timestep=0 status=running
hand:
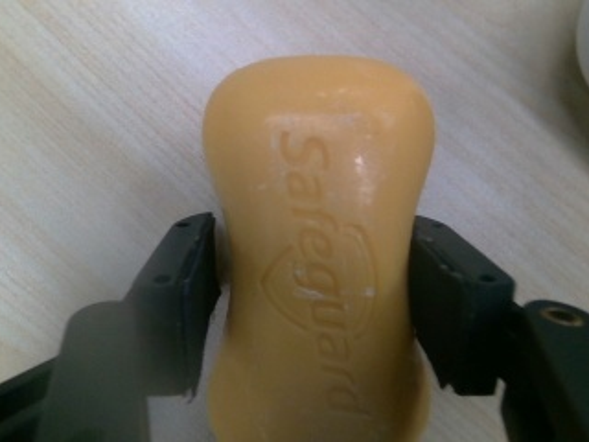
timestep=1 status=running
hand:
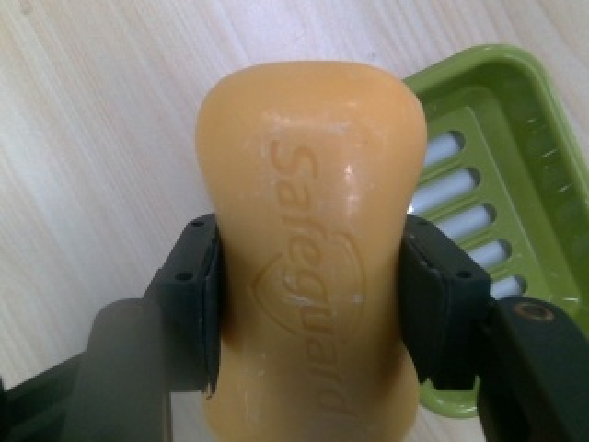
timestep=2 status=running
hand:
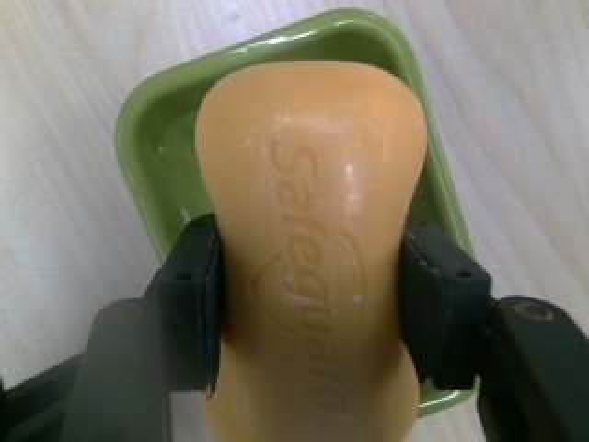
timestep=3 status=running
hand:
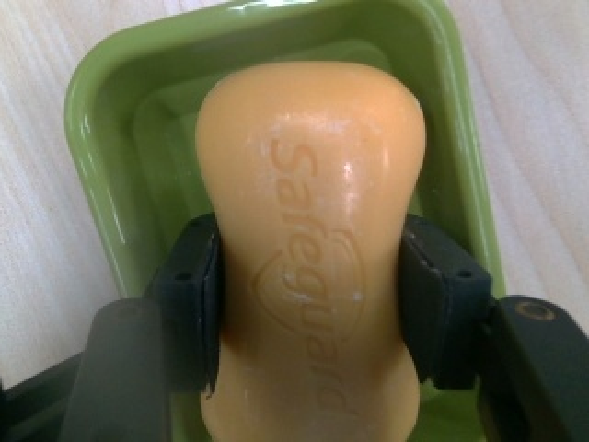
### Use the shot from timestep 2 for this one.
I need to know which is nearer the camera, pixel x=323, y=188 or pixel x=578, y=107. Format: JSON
{"result": "pixel x=323, y=188"}

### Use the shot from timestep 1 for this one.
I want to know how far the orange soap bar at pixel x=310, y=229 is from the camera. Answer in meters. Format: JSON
{"result_m": 0.066}

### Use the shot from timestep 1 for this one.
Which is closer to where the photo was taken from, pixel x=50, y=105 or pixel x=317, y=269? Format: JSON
{"result": "pixel x=317, y=269"}

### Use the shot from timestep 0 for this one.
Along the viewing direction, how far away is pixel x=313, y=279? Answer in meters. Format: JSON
{"result_m": 0.071}

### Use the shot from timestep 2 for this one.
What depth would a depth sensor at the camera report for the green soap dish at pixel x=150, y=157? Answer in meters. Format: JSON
{"result_m": 0.120}

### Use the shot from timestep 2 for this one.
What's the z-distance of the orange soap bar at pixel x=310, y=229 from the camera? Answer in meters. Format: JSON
{"result_m": 0.067}

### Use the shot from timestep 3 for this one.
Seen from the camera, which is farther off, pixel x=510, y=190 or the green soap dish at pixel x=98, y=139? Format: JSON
{"result": "pixel x=510, y=190"}

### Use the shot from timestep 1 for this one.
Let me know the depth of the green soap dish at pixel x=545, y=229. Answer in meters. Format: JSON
{"result_m": 0.172}

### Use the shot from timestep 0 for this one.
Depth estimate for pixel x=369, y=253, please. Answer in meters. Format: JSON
{"result_m": 0.071}

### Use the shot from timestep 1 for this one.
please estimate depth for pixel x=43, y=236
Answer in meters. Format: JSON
{"result_m": 0.186}

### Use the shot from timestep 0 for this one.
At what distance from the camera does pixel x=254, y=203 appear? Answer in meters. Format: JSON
{"result_m": 0.070}

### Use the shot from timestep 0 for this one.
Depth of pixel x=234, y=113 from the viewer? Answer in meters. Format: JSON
{"result_m": 0.070}

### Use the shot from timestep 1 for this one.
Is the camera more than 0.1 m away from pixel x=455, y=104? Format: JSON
{"result": true}

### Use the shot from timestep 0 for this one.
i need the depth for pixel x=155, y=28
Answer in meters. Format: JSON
{"result_m": 0.103}

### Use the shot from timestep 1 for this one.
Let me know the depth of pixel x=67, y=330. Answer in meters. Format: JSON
{"result_m": 0.190}

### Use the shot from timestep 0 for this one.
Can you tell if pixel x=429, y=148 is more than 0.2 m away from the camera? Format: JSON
{"result": false}

